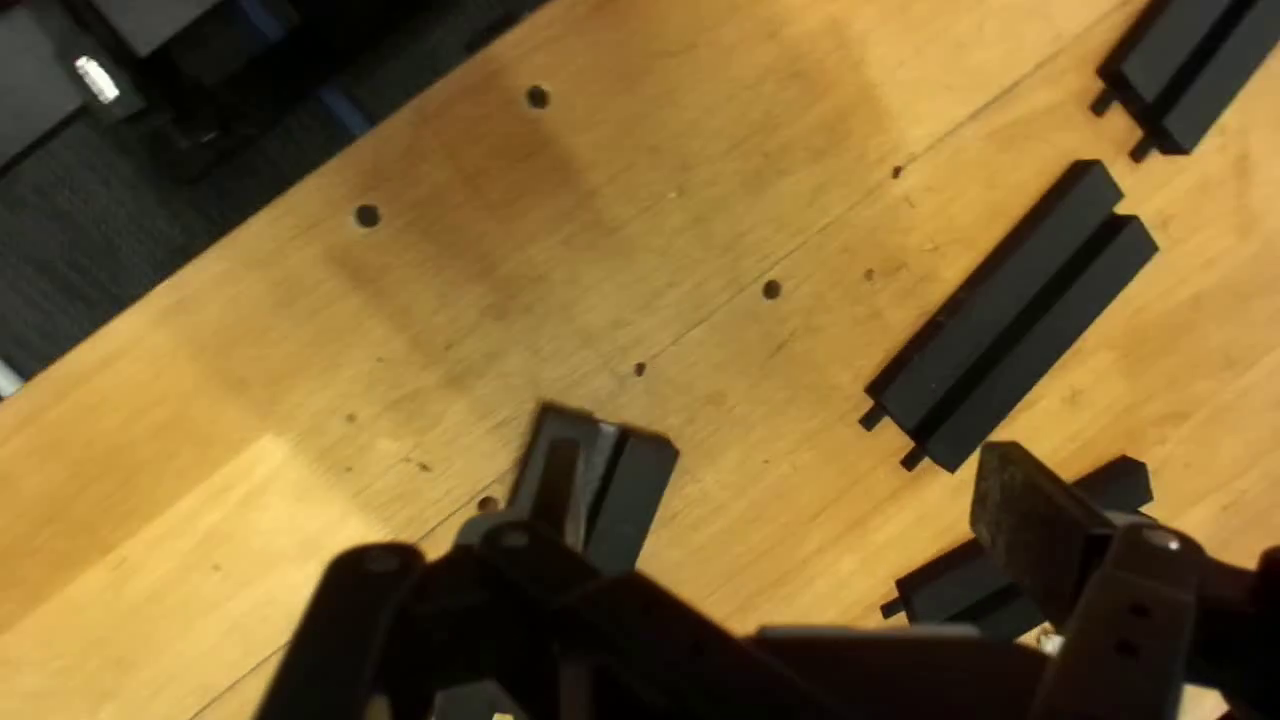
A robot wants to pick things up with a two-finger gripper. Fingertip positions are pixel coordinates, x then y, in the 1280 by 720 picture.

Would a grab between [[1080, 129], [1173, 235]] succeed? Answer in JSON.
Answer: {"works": false, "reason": "slips"}

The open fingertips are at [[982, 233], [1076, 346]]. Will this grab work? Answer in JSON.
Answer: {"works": true}

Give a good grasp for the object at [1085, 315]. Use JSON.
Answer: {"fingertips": [[927, 295], [1009, 422]]}

